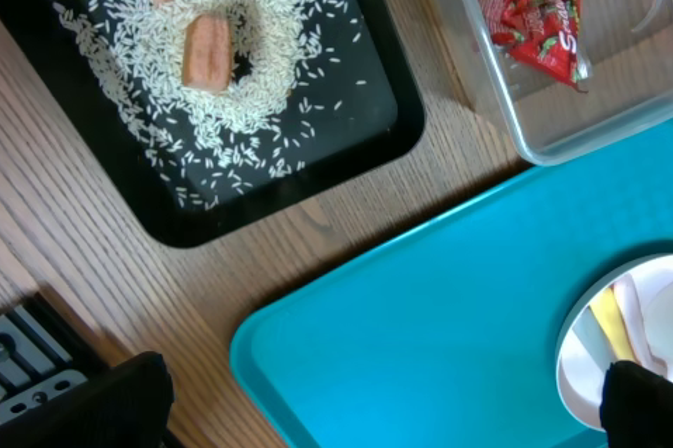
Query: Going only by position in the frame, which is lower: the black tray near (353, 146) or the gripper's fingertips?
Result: The gripper's fingertips
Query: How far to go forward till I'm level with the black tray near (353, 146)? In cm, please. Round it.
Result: 23 cm
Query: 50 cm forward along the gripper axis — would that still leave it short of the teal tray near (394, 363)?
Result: No
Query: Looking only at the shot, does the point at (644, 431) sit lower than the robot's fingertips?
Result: Yes
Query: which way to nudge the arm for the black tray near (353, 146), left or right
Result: Left
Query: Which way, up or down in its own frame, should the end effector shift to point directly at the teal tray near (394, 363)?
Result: Down
